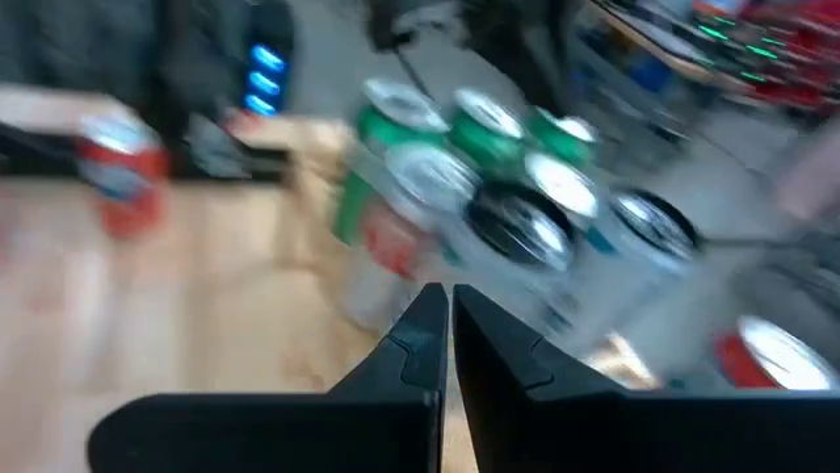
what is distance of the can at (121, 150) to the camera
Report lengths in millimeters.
404 mm
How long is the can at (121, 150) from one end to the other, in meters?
0.129 m
